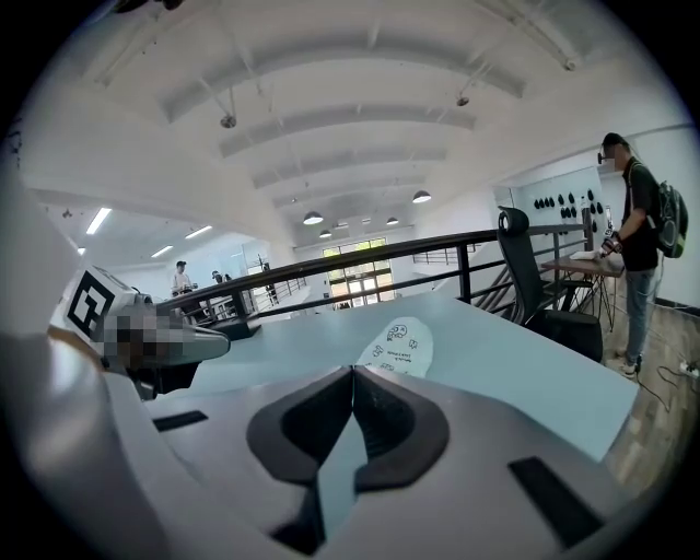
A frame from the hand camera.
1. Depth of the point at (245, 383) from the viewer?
0.34 metres
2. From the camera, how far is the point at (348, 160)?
3.93 metres
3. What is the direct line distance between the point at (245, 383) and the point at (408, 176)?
6.38 metres
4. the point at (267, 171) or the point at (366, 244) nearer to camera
the point at (267, 171)
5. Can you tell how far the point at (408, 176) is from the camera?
4.89 metres
